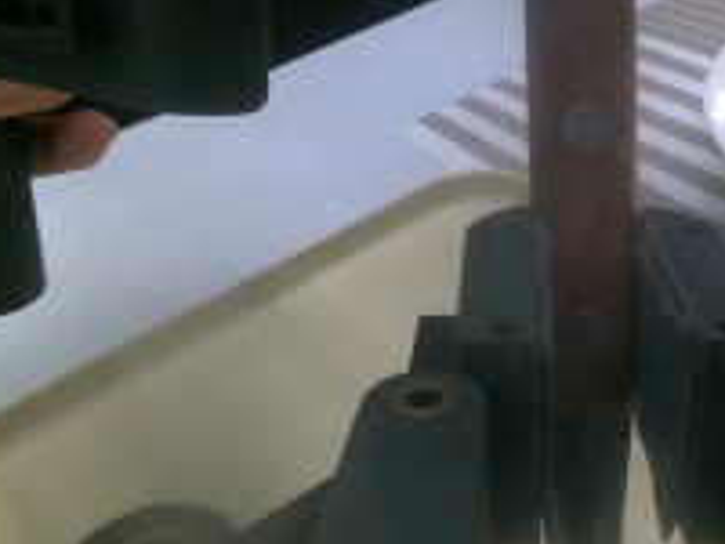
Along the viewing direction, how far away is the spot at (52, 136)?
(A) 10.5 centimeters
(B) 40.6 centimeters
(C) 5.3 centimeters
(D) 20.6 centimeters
(D)
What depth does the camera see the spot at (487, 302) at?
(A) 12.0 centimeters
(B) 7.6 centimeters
(B)
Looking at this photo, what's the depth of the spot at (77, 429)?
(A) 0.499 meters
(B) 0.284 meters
(B)
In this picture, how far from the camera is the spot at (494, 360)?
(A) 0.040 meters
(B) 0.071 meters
(B)
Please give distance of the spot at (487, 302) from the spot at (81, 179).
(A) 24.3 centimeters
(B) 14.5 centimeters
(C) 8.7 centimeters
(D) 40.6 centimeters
(D)
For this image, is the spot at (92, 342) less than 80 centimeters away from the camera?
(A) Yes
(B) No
(A)
